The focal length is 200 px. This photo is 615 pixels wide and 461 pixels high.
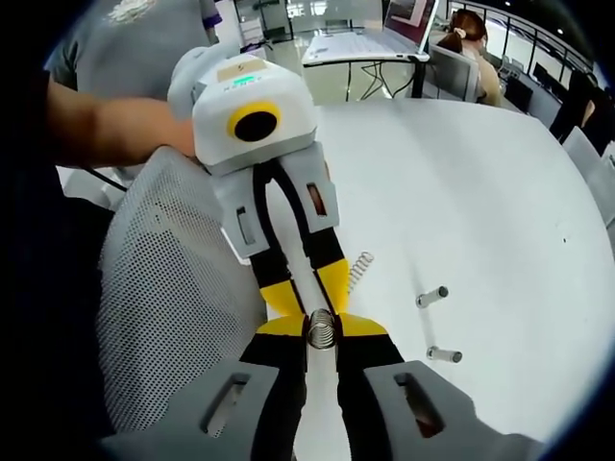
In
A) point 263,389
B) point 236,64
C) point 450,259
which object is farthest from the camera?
point 450,259

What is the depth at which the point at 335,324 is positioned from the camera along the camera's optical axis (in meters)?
0.104

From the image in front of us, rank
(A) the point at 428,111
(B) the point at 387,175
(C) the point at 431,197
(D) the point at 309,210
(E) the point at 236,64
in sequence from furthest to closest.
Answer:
(A) the point at 428,111
(B) the point at 387,175
(C) the point at 431,197
(D) the point at 309,210
(E) the point at 236,64

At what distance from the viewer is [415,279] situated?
21.5 centimetres

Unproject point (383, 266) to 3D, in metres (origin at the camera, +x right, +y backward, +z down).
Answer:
(0.082, -0.231, 0.048)

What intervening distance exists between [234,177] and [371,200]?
20.3 centimetres

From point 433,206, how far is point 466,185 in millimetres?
92

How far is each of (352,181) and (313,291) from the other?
171mm

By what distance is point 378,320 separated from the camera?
200 millimetres

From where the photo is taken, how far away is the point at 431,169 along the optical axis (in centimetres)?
29.5

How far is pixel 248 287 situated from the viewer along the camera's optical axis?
0.245 meters

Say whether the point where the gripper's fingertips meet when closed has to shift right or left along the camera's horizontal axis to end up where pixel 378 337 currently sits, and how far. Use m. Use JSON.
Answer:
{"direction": "right", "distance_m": 0.024}

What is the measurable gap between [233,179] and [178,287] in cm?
12.9

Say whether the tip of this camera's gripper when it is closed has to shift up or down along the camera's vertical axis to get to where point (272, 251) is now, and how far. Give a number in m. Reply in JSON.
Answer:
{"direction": "up", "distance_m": 0.046}

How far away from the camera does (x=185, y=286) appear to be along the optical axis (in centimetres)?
17.2

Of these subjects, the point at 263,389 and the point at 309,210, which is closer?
the point at 263,389

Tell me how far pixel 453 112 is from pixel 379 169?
0.351m

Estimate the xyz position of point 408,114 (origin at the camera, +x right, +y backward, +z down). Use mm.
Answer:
(219, -387, -261)

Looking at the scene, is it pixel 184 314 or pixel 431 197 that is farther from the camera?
pixel 431 197

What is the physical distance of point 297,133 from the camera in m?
0.110

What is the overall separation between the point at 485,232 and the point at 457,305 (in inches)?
4.94

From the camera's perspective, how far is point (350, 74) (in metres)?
0.684

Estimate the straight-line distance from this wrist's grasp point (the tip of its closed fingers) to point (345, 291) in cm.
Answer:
2.5

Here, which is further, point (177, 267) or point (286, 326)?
point (177, 267)

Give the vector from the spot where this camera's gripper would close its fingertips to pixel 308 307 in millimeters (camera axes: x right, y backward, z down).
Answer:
(-11, -93, 31)

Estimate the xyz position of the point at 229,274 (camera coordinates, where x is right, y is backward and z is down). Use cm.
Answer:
(-10.5, -22.8, 5.9)

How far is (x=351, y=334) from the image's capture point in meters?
0.082
